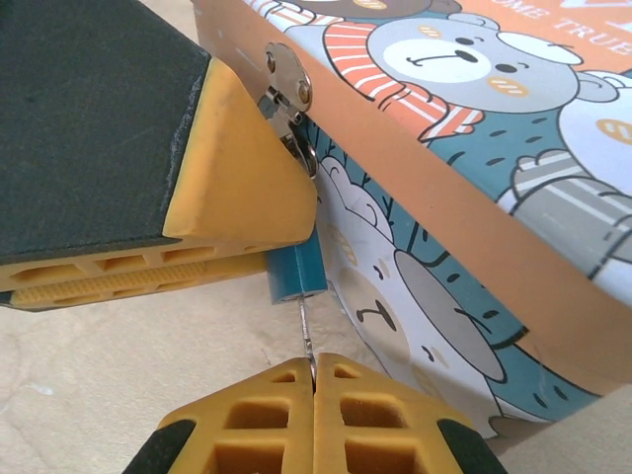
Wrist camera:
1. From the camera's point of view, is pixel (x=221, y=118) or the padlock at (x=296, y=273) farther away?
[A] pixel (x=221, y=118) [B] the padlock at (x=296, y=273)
B
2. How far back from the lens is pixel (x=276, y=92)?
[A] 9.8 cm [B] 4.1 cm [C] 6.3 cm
A
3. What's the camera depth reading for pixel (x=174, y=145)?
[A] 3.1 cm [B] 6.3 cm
B
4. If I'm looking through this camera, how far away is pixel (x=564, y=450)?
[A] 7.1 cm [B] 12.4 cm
B
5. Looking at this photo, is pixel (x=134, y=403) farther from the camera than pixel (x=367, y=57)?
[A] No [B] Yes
B
